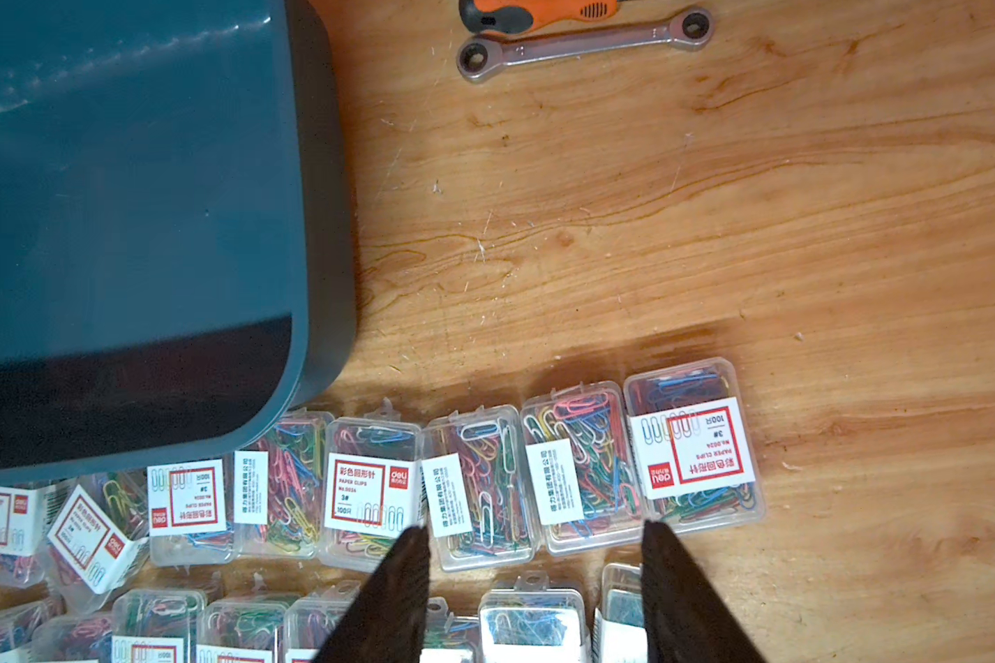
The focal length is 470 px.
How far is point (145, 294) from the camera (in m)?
0.29
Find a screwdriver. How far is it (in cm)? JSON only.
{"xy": [516, 8], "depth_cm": 24.5}
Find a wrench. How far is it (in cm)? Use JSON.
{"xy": [488, 54], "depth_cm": 26.1}
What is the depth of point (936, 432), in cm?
22.0
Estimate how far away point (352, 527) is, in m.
0.24
